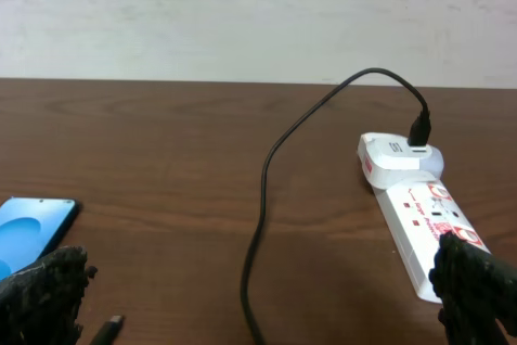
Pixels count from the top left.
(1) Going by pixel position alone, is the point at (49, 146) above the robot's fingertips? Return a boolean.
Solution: true
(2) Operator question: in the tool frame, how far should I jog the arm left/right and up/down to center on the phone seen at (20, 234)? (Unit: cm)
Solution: 20.0 centimeters left / 12.3 centimeters down
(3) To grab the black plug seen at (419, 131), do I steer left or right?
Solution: right
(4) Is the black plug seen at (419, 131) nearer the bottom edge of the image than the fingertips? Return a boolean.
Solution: false
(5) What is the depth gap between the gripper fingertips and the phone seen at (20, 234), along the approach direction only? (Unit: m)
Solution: ~0.171 meters
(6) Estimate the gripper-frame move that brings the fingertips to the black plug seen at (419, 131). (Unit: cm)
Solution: 15.6 centimeters right / 4.9 centimeters down / 23.0 centimeters forward
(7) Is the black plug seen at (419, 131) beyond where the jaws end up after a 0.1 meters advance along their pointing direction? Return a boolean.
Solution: true
